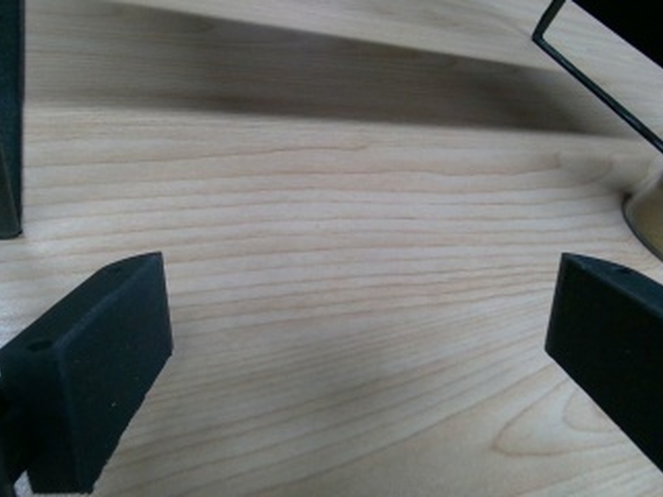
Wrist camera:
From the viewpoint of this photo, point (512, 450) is 13.9 centimetres away.
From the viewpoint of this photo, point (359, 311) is 15.3 centimetres away.
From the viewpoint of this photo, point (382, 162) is 21.1 centimetres away.
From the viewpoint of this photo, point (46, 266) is 12.3 centimetres away.
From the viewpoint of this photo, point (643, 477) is 14.9 centimetres away.
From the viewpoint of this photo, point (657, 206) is 23.8 centimetres away.
